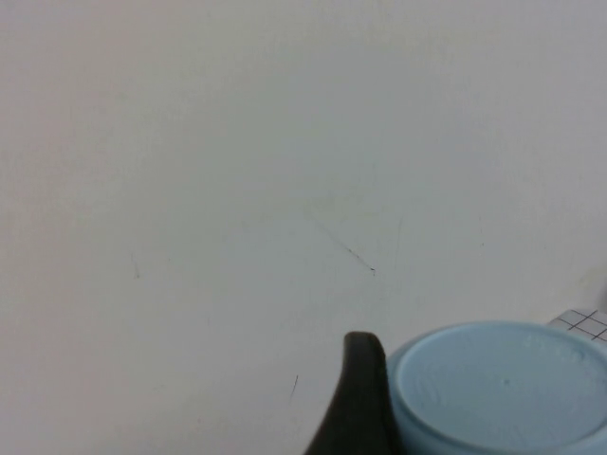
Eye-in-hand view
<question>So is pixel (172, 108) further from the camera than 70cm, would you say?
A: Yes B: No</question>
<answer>B</answer>
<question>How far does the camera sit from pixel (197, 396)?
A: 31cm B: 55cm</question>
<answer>B</answer>
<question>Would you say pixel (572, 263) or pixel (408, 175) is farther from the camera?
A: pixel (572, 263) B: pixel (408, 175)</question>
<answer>A</answer>
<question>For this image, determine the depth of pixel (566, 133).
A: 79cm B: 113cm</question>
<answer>A</answer>
